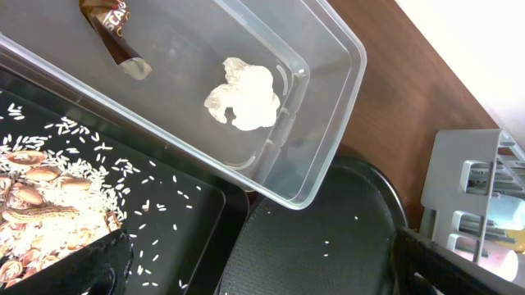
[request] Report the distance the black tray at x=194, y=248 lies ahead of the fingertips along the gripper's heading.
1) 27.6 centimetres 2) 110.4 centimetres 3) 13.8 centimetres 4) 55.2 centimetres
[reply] 3
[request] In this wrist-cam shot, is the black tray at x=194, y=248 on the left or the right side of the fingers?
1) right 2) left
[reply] 2
